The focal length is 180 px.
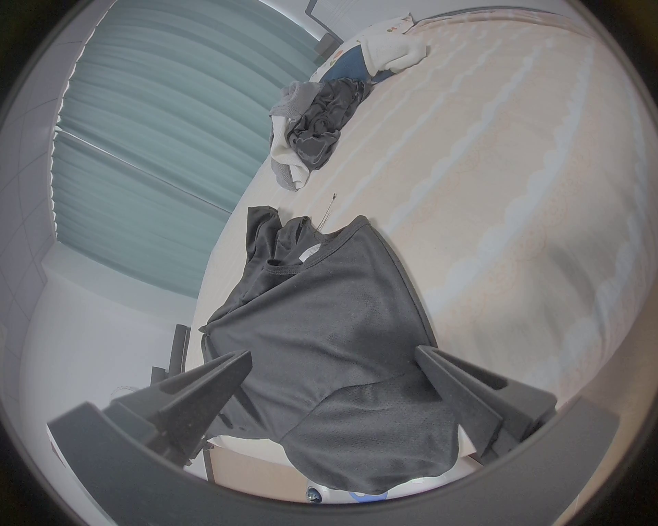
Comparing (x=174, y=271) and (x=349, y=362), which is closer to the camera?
(x=349, y=362)

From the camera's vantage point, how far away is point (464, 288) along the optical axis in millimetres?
93

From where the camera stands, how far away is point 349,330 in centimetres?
13.6

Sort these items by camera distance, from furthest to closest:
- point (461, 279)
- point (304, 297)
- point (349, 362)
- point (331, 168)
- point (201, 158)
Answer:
point (201, 158)
point (331, 168)
point (304, 297)
point (349, 362)
point (461, 279)

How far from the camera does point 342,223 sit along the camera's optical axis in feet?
0.673

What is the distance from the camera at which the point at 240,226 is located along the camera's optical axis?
72.1 cm

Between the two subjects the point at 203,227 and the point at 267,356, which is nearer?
the point at 267,356

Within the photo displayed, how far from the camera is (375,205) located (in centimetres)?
17.6

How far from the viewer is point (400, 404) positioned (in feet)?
0.285

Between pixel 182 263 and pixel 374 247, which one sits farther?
pixel 182 263

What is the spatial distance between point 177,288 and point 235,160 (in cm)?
203.6

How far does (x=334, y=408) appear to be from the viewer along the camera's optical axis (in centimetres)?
11.3

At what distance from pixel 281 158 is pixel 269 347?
33.3 centimetres

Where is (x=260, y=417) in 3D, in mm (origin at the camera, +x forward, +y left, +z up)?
(175, 88, -198)

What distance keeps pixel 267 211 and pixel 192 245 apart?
206.9 cm

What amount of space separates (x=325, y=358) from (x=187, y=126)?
1.846m

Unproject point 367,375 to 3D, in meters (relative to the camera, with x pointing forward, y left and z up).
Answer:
(0.110, -0.027, -0.078)

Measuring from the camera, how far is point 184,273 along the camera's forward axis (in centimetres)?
197.0

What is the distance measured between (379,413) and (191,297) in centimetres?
309.5

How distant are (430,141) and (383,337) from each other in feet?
0.627

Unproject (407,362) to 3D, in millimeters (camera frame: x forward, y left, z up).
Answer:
(99, -50, -63)

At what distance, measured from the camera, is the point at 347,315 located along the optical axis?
5.71 inches

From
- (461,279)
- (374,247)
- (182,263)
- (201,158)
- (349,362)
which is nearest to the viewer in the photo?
(461,279)
